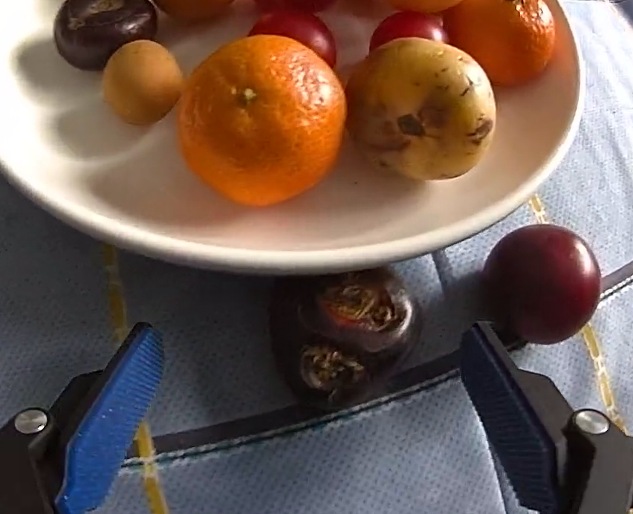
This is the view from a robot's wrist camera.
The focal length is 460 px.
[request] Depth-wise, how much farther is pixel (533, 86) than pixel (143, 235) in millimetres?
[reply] 57 millimeters
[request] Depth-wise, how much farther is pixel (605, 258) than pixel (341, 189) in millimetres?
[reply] 22 millimeters
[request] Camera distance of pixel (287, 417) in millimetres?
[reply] 130 millimeters
